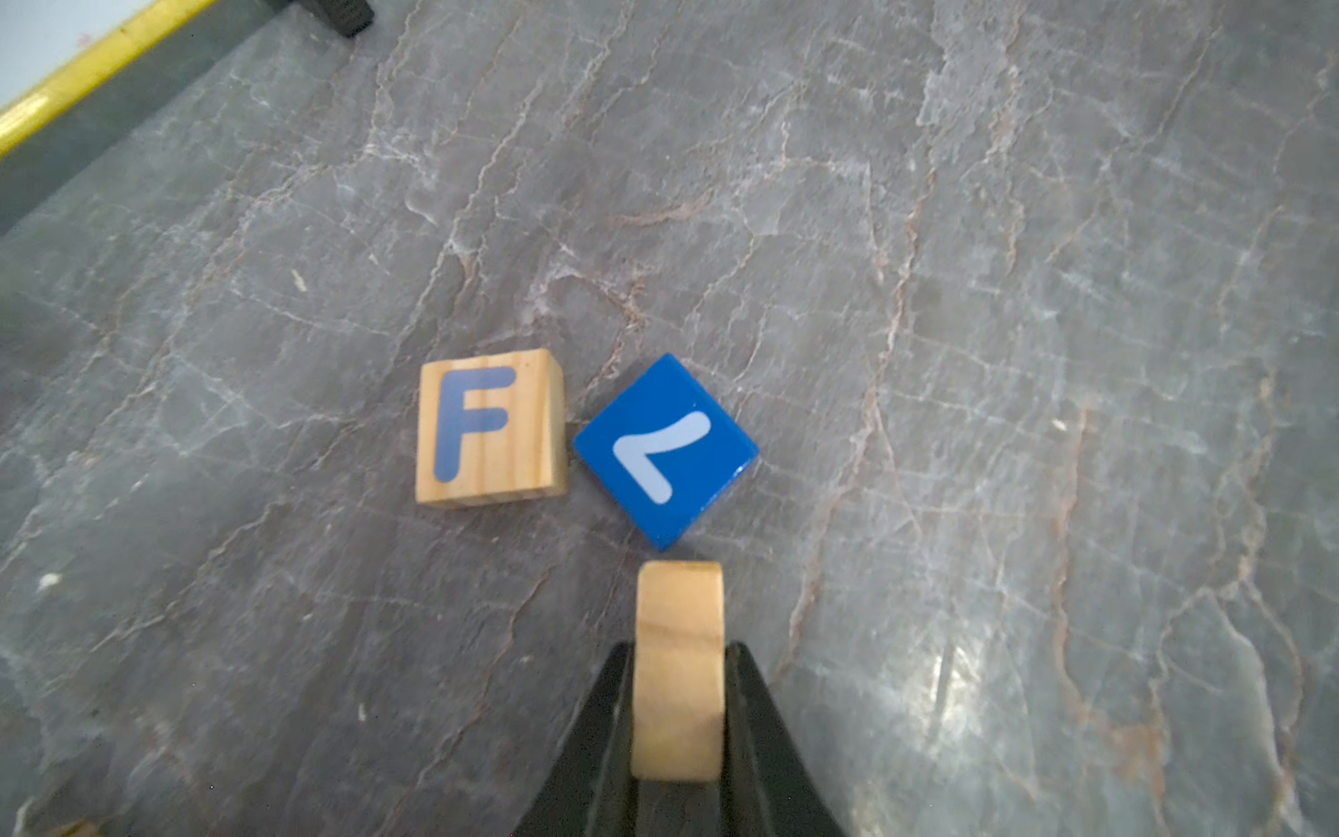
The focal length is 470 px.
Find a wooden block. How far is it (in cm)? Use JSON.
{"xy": [667, 739], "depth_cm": 7.8}
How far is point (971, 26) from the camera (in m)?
0.148
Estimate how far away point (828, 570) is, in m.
0.105
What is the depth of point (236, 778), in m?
0.099
